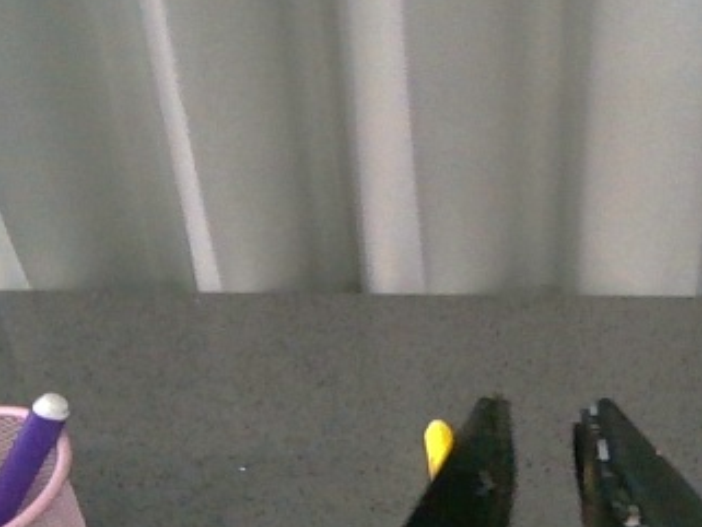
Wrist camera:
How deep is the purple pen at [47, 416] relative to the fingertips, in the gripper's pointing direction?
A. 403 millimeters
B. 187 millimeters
B. 187 millimeters
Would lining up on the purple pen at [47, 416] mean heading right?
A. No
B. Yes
A. No
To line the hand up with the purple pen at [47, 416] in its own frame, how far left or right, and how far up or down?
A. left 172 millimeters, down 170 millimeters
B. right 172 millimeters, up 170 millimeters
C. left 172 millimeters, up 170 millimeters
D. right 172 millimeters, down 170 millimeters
A. left 172 millimeters, down 170 millimeters
